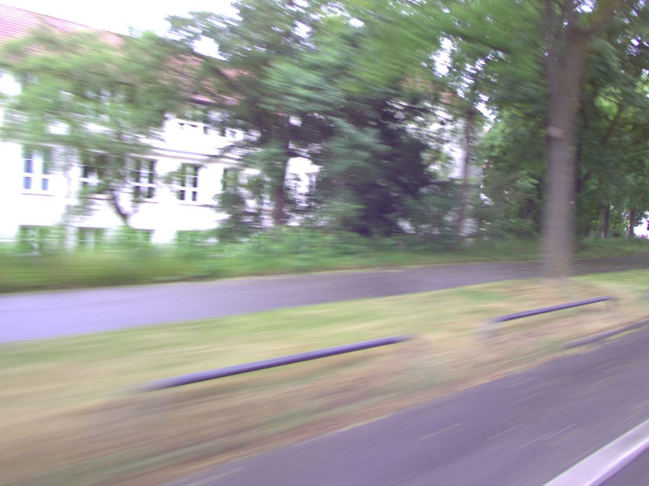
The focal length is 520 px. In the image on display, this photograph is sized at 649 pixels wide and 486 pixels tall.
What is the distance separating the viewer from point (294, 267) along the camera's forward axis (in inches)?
402

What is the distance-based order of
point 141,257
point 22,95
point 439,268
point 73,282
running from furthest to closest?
point 22,95 → point 439,268 → point 141,257 → point 73,282

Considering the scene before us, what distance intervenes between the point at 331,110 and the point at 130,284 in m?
7.66

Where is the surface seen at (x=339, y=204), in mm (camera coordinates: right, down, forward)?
(357, -835, 11709)

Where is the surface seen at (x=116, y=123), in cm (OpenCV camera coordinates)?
(-768, -428, 1926)

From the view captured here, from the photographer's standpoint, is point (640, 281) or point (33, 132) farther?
point (33, 132)

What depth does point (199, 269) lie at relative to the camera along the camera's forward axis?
9.04m

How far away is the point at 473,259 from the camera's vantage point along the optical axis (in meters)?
13.7

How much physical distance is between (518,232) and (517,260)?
25.4ft

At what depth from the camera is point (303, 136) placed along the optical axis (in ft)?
54.4

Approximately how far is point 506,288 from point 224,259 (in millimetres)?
5013

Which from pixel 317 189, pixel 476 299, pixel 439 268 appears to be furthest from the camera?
pixel 317 189

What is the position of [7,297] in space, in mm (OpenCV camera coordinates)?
(-4207, 688, 7078)

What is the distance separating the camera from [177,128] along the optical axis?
1253 inches

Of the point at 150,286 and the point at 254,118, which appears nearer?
the point at 150,286

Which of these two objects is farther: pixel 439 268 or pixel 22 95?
pixel 22 95

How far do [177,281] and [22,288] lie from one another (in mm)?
2215

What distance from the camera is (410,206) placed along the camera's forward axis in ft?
47.5

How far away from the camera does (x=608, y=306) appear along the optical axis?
7.03m

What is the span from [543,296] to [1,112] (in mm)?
20368

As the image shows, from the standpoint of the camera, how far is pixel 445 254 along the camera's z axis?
1371 centimetres

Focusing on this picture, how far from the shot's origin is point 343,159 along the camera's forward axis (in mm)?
11548

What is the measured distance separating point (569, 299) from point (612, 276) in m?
4.23
